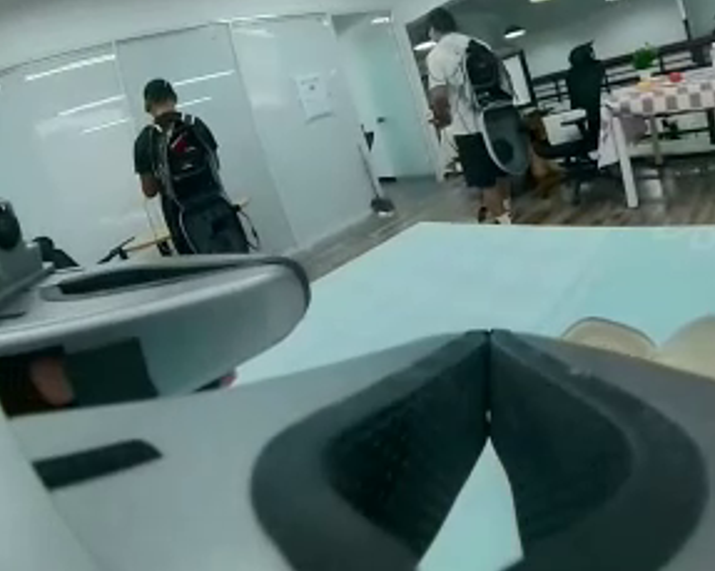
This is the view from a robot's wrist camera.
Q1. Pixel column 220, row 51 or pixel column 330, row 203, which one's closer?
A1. pixel column 220, row 51

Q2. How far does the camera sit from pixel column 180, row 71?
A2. 3.09m

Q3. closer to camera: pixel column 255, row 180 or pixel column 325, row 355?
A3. pixel column 325, row 355

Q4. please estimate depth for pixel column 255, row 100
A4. 3.44m

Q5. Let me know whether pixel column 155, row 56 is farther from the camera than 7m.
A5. no

